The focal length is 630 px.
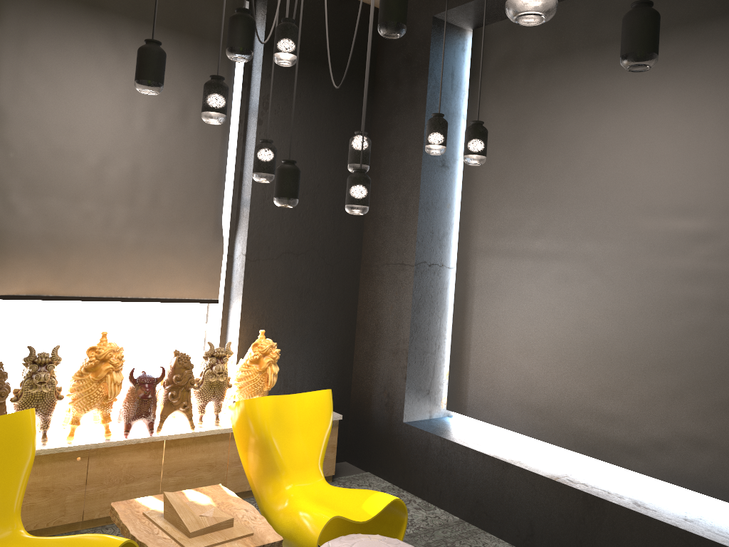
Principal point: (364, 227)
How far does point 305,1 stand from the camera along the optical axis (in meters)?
5.08

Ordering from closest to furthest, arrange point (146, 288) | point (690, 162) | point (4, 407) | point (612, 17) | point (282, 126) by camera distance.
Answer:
point (4, 407) → point (690, 162) → point (612, 17) → point (146, 288) → point (282, 126)

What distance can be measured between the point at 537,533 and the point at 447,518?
685 millimetres

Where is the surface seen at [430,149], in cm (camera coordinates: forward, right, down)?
(3443, 360, -426)

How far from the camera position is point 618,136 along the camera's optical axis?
412cm

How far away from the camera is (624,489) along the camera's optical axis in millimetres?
3697

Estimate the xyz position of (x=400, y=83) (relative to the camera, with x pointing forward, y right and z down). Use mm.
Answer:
(5251, 300, -1202)

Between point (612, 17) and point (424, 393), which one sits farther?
point (424, 393)

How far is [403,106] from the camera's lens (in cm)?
519

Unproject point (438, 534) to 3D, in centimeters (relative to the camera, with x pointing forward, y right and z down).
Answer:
(404, 47, 197)

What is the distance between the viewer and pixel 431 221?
5015mm

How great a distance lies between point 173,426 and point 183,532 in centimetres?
115

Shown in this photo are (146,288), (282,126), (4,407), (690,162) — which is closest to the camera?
(4,407)

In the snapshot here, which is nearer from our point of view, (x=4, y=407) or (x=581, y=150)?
(x=4, y=407)

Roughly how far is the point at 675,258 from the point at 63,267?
12.7 ft

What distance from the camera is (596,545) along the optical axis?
352 centimetres

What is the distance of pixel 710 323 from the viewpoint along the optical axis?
3.56 metres

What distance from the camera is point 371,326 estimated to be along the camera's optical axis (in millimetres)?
5256

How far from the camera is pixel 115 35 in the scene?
4.39 meters

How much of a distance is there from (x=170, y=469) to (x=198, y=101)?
261 centimetres

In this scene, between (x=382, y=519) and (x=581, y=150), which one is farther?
(x=581, y=150)

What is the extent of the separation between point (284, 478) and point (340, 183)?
8.16 ft

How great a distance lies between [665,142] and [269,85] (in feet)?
9.31
